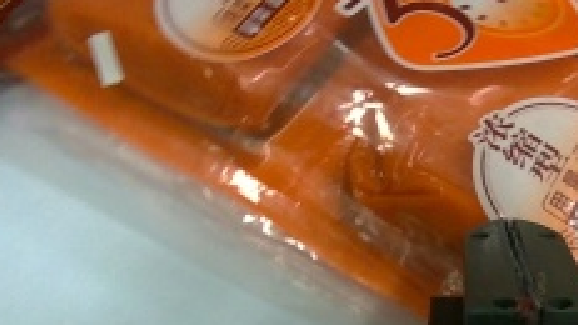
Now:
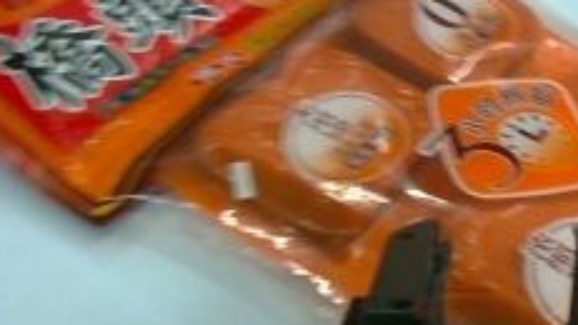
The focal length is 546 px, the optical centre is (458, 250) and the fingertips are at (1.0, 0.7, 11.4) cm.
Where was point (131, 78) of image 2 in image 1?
out of view
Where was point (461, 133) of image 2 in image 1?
out of view
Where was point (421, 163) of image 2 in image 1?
[340, 28]
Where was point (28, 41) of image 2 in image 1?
out of view
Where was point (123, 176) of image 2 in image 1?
out of view
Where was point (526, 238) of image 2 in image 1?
[479, 123]
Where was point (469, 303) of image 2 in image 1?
[401, 210]
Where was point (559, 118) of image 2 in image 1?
out of view
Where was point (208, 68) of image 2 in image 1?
out of view
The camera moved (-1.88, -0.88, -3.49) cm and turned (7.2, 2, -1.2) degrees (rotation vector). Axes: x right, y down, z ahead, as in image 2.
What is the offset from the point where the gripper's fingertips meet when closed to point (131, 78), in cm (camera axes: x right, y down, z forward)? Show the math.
In image 1: out of view, so can't triangulate
Depth ~ 16.9 cm
Right of the camera = (x - centre x) * depth / focal length = (131 - 458) * 16.9 / 546 = -10.1 cm
Down from the camera = (y - centre y) * depth / focal length = (78 - 250) * 16.9 / 546 = -5.3 cm
From the fingertips = (right, down, depth) - fingertips = (-10.1, -5.3, 16.9) - (1.0, 0.7, 11.4) = (-11.1, -6.0, 5.5) cm
Between the fingers? no
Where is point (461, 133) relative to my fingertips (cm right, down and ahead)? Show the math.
In image 1: out of view, so can't triangulate
Depth ~ 16.9 cm
Right of the camera = (x - centre x) * depth / focal length = (461 - 458) * 16.9 / 546 = 0.1 cm
Down from the camera = (y - centre y) * depth / focal length = (133 - 250) * 16.9 / 546 = -3.6 cm
From the fingertips = (right, down, depth) - fingertips = (0.1, -3.6, 16.9) - (1.0, 0.7, 11.4) = (-0.9, -4.3, 5.5) cm
Between the fingers? no
